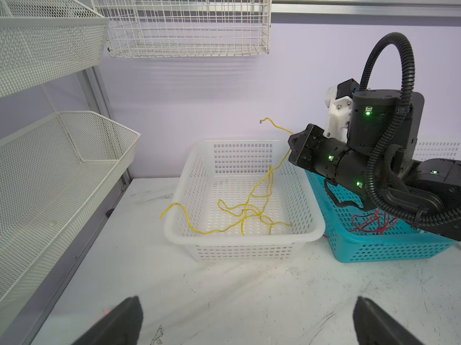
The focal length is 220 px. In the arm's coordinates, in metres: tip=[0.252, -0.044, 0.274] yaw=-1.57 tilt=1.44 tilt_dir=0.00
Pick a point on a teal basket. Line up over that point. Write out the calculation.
Teal basket: pixel (402, 242)
Going straight down, the gripper lands: below the picture
Error right in the picture: about 0.238 m
Error up in the picture: about 0.177 m
Picture right, in the arm's axes = (cos(yaw), sin(yaw)) = (cos(-1.57), sin(-1.57)) = (0.001, -1.000)
Picture up, in the arm's axes = (-sin(yaw), cos(yaw)) = (1.000, 0.001)
Move = error right * picture right + error up * picture up = 0.238 * (0.001, -1.000) + 0.177 * (1.000, 0.001) = (0.177, -0.238) m
Target = tip + move = (0.252, -0.044) + (0.177, -0.238) = (0.429, -0.282) m
Length of the move = sqrt(0.177^2 + (-0.238)^2) = 0.297 m
Lined up already (within 0.02 m)? 0.297 >= 0.02, so no
